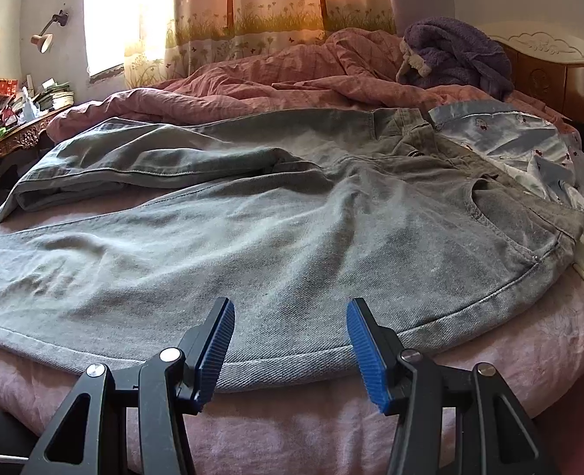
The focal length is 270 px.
Depth estimate for the point at (x=379, y=426), please. Reply in plain English.
Roughly 108 millimeters from the viewpoint.
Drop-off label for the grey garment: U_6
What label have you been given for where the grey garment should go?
The grey garment should go to the spot labelled U_6.
Distance of the rumpled quilt at (x=256, y=85) from the lens? Reply in plain English.
Maybe 581 millimeters.
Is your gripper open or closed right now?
It's open.
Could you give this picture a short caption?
A grey denim garment lies spread across a pink bed in front of a robot's open gripper.
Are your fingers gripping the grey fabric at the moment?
No, my fingers are apart with nothing held between them.
Please determine whether the point at (x=393, y=298) is closer to the camera than the grey pants at (x=274, y=228). Reply YES or NO.
YES
Between the point at (x=281, y=176) and the pink bed at (x=291, y=433), which is further from where the shot was taken? Reply in plain English.
The point at (x=281, y=176), it's more distant.
